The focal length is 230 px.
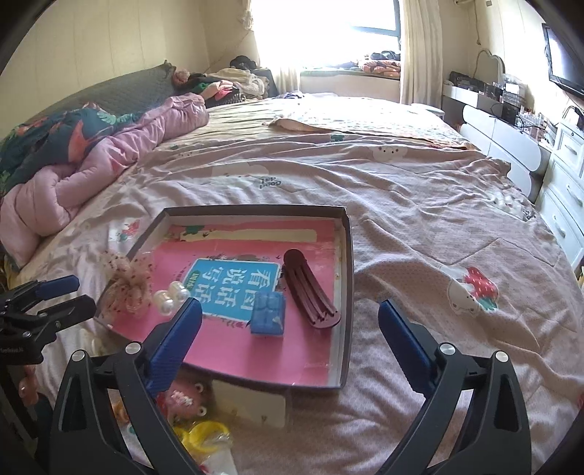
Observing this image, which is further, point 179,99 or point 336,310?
point 179,99

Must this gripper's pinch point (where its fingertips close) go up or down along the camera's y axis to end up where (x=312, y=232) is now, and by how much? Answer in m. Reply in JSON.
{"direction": "up", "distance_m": 0.046}

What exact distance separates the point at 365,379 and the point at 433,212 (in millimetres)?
284

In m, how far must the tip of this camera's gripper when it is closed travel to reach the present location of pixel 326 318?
0.090

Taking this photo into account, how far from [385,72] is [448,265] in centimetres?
268.9

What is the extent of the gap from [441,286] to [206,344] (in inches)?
10.50

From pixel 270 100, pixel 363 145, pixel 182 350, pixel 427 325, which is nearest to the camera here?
pixel 182 350

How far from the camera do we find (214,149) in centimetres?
61.2

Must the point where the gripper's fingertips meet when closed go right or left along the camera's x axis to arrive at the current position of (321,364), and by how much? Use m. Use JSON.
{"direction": "right", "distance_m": 0.028}

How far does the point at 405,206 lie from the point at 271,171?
28.3cm

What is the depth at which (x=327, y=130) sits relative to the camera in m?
0.678

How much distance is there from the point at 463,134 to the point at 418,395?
2262 mm

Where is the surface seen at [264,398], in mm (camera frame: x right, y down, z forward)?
(-20, 124, 143)

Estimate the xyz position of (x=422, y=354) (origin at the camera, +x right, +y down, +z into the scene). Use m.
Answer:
(0.050, 0.043, 0.065)

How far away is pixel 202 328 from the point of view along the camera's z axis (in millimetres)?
220

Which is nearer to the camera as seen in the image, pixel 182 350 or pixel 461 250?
pixel 182 350

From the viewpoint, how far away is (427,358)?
6.2cm

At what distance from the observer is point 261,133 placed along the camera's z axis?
2.426 feet

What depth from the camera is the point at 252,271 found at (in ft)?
0.892

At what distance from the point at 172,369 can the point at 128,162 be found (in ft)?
3.184

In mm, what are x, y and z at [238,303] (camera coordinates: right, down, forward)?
(-57, 72, 240)

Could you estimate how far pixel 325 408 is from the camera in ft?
0.491

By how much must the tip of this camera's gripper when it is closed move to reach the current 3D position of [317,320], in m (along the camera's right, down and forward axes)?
(0.025, 0.041, 0.074)

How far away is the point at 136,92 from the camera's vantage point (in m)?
1.243

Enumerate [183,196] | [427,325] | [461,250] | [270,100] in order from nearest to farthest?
1. [427,325]
2. [461,250]
3. [183,196]
4. [270,100]

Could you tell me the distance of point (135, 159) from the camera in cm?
74.7

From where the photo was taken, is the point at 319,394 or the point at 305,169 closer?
the point at 319,394
